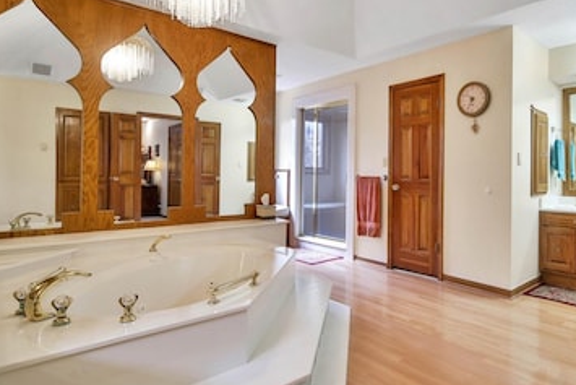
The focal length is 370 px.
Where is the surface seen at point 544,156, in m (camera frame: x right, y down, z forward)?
(2.64, -0.37, 3.39)

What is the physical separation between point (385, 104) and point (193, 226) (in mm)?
2484

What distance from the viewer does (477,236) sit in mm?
3346

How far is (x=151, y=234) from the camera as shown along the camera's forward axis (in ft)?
10.1

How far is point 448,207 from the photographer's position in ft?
11.9

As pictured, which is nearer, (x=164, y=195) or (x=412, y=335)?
(x=412, y=335)

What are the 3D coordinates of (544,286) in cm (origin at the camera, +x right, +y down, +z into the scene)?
(256, 93, 334)

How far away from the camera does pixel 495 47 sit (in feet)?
10.2

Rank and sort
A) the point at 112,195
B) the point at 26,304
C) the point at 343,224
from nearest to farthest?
1. the point at 26,304
2. the point at 112,195
3. the point at 343,224

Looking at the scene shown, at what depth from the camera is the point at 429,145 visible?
3.80m

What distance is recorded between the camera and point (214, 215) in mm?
3551

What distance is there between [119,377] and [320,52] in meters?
3.29

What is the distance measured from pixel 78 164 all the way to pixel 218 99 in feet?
4.03

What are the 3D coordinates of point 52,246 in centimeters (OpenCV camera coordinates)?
(-141, 32, 270)

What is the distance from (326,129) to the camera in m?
5.97

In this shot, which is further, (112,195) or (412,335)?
(112,195)

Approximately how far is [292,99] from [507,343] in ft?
14.2

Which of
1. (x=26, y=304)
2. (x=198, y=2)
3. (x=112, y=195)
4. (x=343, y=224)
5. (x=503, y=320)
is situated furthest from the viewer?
(x=343, y=224)

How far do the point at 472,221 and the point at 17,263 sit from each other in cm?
340

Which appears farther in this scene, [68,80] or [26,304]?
[68,80]

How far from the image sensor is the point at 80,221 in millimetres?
2961

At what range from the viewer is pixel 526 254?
10.6 feet

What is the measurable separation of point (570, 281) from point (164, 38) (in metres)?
4.24
